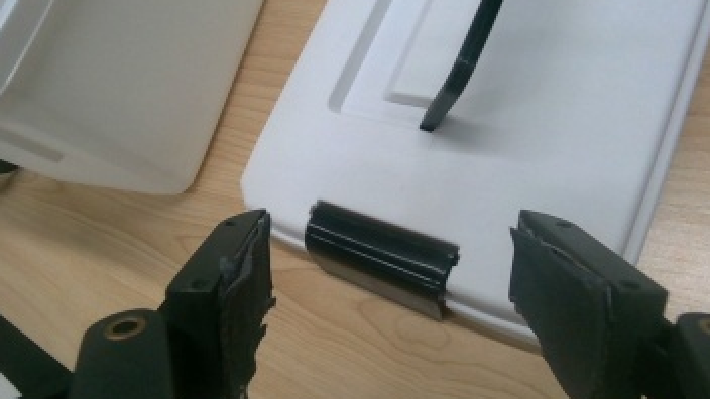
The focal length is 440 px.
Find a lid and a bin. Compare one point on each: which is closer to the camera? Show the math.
Lid: pixel (573, 103), depth ~ 17.4 cm
Bin: pixel (117, 73), depth ~ 21.7 cm
Comparison: 17.4 < 21.7
Answer: lid
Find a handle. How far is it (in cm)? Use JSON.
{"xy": [468, 55], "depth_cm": 15.3}
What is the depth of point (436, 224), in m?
0.177
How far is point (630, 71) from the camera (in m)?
0.170
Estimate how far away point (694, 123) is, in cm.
17.8
